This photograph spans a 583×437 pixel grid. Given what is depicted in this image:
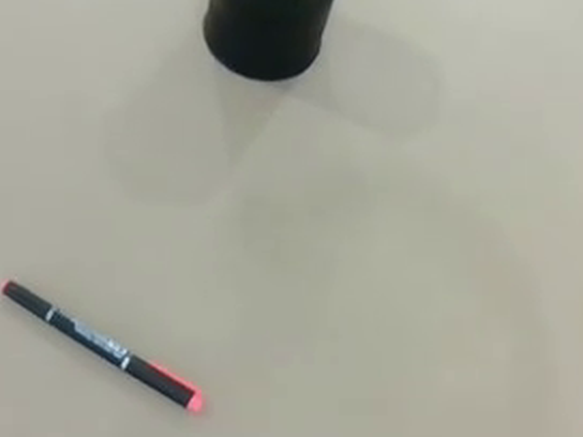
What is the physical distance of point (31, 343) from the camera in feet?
1.400

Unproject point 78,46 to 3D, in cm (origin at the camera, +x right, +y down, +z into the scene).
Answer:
(-14.1, -12.0, 50.7)

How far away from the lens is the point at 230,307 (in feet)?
1.501

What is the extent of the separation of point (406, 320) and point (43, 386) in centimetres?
22.2

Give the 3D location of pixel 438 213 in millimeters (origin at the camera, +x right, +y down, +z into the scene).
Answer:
(97, -5, 507)

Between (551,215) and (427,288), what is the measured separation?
4.48 inches

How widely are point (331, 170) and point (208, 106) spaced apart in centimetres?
9.0

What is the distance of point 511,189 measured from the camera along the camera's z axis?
20.70 inches

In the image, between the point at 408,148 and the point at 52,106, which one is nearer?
the point at 52,106

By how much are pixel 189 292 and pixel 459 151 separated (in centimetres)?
21.2

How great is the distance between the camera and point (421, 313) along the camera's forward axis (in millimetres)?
479

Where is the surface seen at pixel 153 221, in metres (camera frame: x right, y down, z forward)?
(-0.084, 0.002, 0.469)

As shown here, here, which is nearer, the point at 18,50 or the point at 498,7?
the point at 18,50

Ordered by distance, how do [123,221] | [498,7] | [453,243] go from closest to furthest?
1. [123,221]
2. [453,243]
3. [498,7]

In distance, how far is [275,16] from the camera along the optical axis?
1.511 ft

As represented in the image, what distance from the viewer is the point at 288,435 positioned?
43.5 cm

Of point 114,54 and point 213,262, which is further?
point 114,54

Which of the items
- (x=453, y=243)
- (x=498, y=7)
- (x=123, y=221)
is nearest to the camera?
(x=123, y=221)

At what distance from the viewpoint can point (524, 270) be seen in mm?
504

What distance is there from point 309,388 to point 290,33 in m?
0.216

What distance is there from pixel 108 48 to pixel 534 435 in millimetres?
376

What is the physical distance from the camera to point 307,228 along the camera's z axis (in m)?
0.486

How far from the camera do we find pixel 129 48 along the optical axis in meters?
0.513
